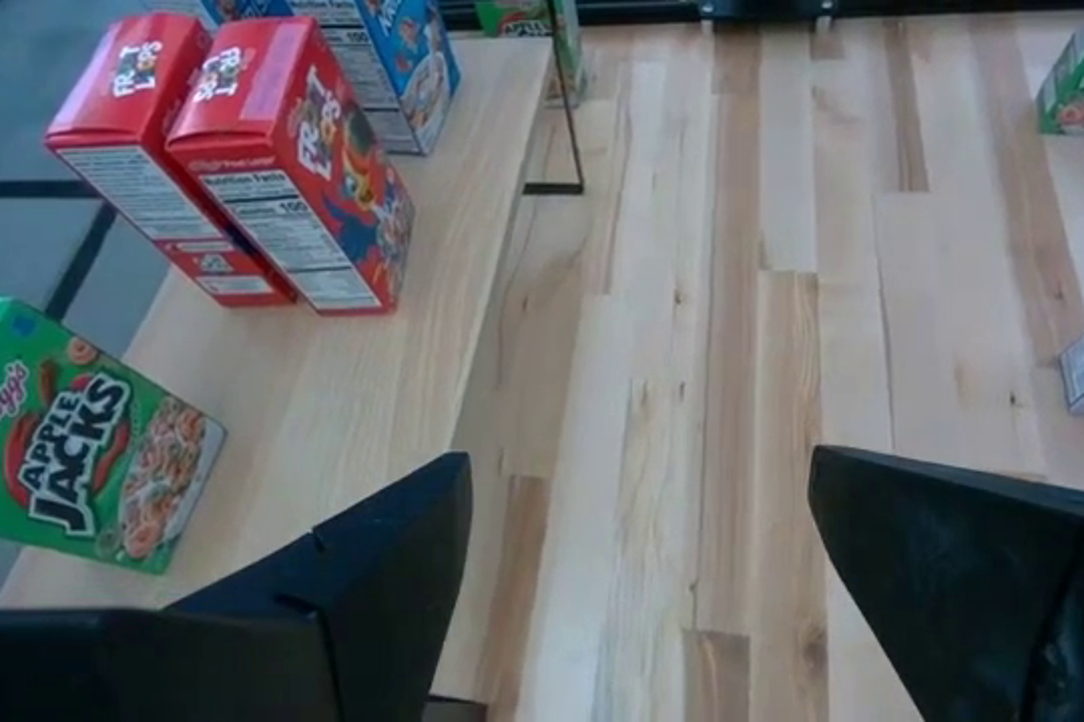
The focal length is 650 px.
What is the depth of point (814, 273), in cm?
48.8
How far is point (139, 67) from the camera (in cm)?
26.2
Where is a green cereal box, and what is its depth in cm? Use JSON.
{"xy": [75, 452], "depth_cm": 24.1}
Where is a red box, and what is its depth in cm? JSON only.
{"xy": [276, 147], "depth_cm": 24.0}
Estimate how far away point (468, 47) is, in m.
0.432
